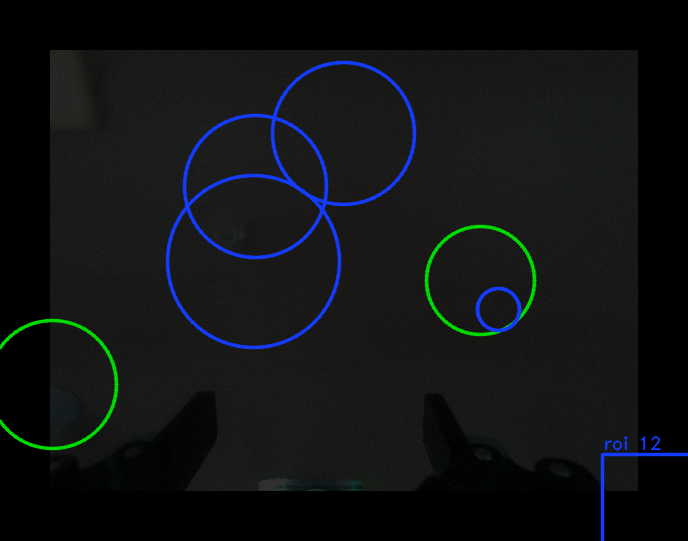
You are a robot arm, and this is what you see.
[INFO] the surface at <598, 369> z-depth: 0.631 m
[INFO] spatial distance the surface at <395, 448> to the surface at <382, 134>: 0.558 m
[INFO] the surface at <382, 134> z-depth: 0.546 m
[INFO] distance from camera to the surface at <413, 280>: 0.596 m
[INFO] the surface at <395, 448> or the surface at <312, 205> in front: the surface at <312, 205>
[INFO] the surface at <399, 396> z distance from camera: 0.644 m
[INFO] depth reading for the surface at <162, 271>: 0.594 m
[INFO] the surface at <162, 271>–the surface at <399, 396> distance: 0.467 m
